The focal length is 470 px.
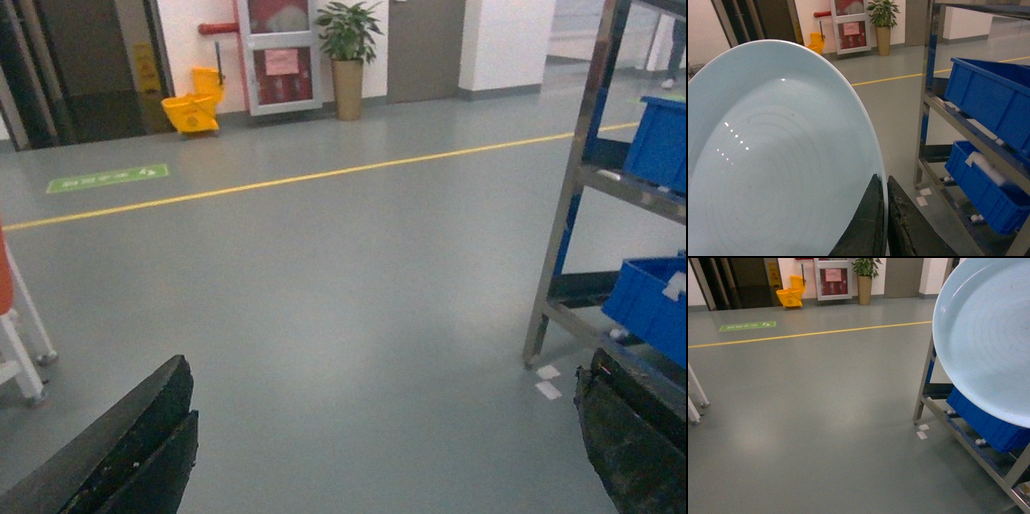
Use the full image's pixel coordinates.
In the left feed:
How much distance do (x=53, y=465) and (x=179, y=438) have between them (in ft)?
0.077

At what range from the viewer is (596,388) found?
0.094 meters

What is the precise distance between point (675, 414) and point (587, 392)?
22 mm

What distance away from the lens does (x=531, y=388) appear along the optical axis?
1428mm

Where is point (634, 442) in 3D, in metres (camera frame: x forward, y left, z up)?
(0.081, -0.051, -0.033)

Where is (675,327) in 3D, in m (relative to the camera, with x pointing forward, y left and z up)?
(1.135, -0.814, -0.171)

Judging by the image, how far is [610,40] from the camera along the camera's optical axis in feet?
3.362

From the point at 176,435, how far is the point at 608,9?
4.045ft

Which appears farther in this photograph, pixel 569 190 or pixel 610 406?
pixel 569 190

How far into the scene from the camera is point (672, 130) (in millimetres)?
1005

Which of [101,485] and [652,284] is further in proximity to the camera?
[652,284]

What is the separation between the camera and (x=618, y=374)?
0.288 ft

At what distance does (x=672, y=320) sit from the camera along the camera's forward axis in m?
1.140

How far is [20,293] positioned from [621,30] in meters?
1.743

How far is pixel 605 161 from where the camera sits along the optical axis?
118.3 centimetres

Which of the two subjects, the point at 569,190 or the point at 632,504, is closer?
the point at 632,504

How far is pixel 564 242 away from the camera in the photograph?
1.270 m
